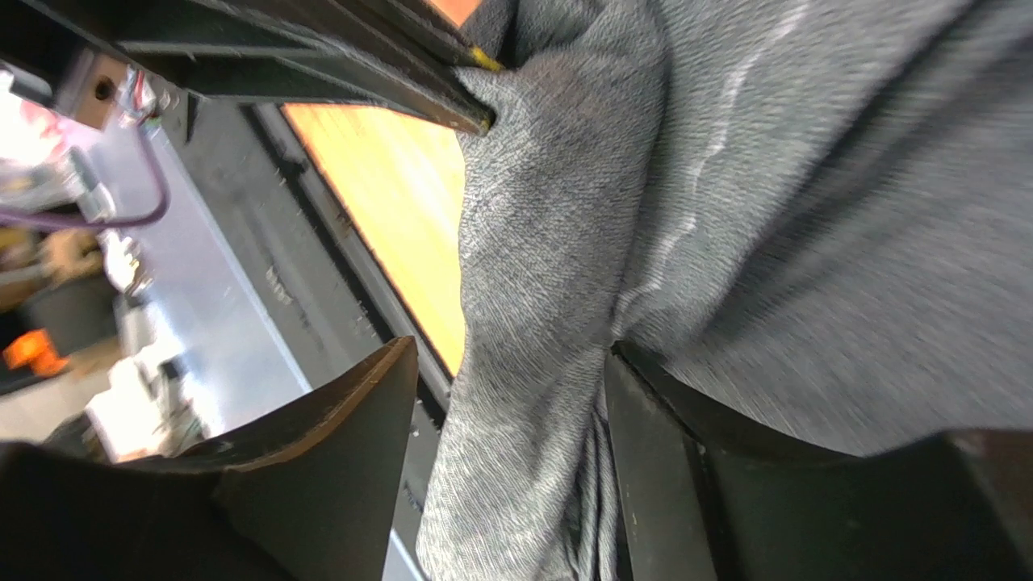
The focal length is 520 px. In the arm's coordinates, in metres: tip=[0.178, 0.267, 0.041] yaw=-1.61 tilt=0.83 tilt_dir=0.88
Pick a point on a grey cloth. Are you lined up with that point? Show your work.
Grey cloth: pixel (747, 204)
Where the gripper would land if it went straight down: (508, 348)
Gap right in the picture ≈ 0.055 m
Gap up in the picture ≈ 0.049 m
Picture right, in the arm's axes = (cos(yaw), sin(yaw)) = (cos(-1.61), sin(-1.61)) = (-0.039, -0.999)
Picture up, in the arm's axes = (-sin(yaw), cos(yaw)) = (0.999, -0.039)
Move = gap right · picture right + gap up · picture up = 0.055 · (-0.039, -0.999) + 0.049 · (0.999, -0.039) = (0.047, -0.057) m
Goal = tip + move = (0.178, 0.267) + (0.047, -0.057) = (0.225, 0.210) m
Distance to move = √(0.047² + (-0.057)²) = 0.074 m
Lined up (within 0.02 m)? 0.074 ≥ 0.02, so no
